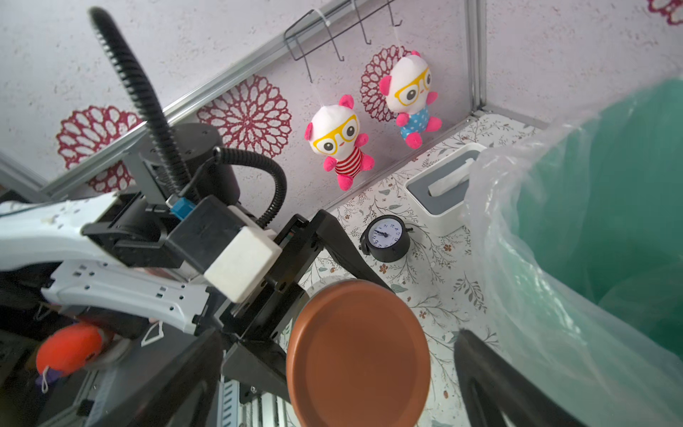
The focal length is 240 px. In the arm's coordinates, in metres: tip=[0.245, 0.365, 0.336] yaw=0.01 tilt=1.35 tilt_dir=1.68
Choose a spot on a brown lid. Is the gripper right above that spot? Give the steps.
Brown lid: at (359, 350)
Spot straight below the gripper: (385, 390)
Offset right in the image ≈ -0.008 m
Offset up in the image ≈ 0.014 m
Image right, in the arm's axes = (cos(yaw), sin(yaw)) = (cos(0.01), sin(0.01)) = (1.000, 0.010)
Image up, in the arm's axes = (-sin(yaw), cos(yaw)) = (-0.010, 1.000)
Move = offset right × image right + offset up × image up = -0.008 × (1.000, 0.010) + 0.014 × (-0.010, 1.000) = (-0.008, 0.014) m
Goal = tip + move = (0.245, 0.365) + (-0.008, 0.014) = (0.237, 0.379) m
Distance to move = √((-0.008)² + 0.014²) = 0.016 m
Lined up (within 0.02 m)? 0.016 < 0.02, so yes
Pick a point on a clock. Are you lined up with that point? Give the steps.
Clock: at (385, 239)
Spot straight below the gripper: (385, 390)
Offset right in the image ≈ -0.022 m
Offset up in the image ≈ 0.291 m
Image right, in the arm's axes = (cos(yaw), sin(yaw)) = (cos(0.01), sin(0.01)) = (1.000, 0.010)
Image up, in the arm's axes = (-sin(yaw), cos(yaw)) = (-0.010, 1.000)
Move = offset right × image right + offset up × image up = -0.022 × (1.000, 0.010) + 0.291 × (-0.010, 1.000) = (-0.025, 0.291) m
Goal = tip + move = (0.245, 0.365) + (-0.025, 0.291) = (0.220, 0.656) m
Distance to move = √((-0.025)² + 0.291²) = 0.292 m
Lined up (within 0.02 m)? 0.292 ≥ 0.02, so no
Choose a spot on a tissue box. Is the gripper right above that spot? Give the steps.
Tissue box: at (437, 211)
Spot straight below the gripper: (385, 390)
Offset right in the image ≈ 0.087 m
Offset up in the image ≈ 0.298 m
Image right, in the arm's axes = (cos(yaw), sin(yaw)) = (cos(0.01), sin(0.01)) = (1.000, 0.010)
Image up, in the arm's axes = (-sin(yaw), cos(yaw)) = (-0.010, 1.000)
Move = offset right × image right + offset up × image up = 0.087 × (1.000, 0.010) + 0.298 × (-0.010, 1.000) = (0.084, 0.299) m
Goal = tip + move = (0.245, 0.365) + (0.084, 0.299) = (0.329, 0.664) m
Distance to move = √(0.084² + 0.299²) = 0.311 m
Lined up (within 0.02 m)? 0.311 ≥ 0.02, so no
